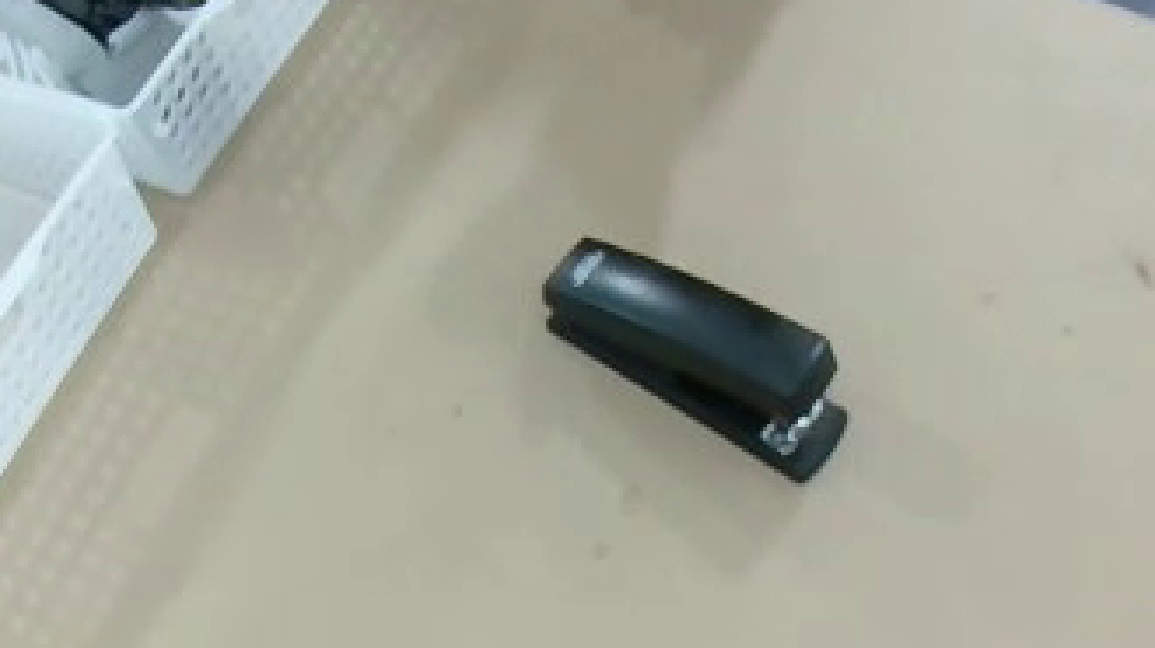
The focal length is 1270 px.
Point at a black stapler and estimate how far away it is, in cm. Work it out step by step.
Location: (722, 355)
Edge pixels: (564, 259), (842, 429)
Span in pixels = sqrt((842 - 564)^2 + (429 - 259)^2) = 326 px
Physical span ≈ 11.8 cm
Depth = focal length * physical span / span in pixels = 1270 * 11.8 / 326 = 46.0 cm
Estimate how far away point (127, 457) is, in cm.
51.1
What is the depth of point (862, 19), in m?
0.532
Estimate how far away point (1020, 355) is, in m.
0.451
